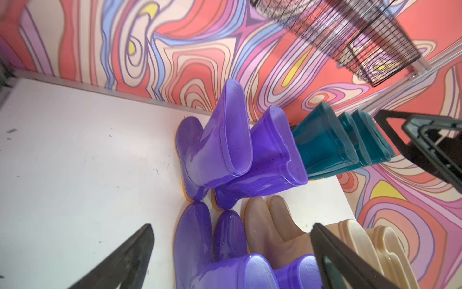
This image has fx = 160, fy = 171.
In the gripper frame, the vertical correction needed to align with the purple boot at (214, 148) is 30 mm down.
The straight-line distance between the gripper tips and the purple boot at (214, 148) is 154 mm.
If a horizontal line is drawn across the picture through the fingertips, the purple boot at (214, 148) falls above it.
